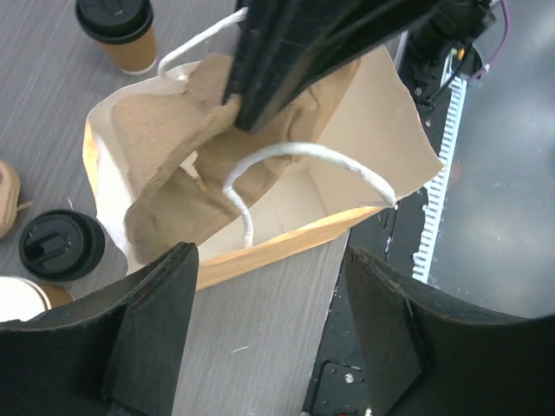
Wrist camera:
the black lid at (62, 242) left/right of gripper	Left
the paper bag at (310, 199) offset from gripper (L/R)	Right 0.05 meters
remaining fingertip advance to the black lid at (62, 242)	0.15 meters
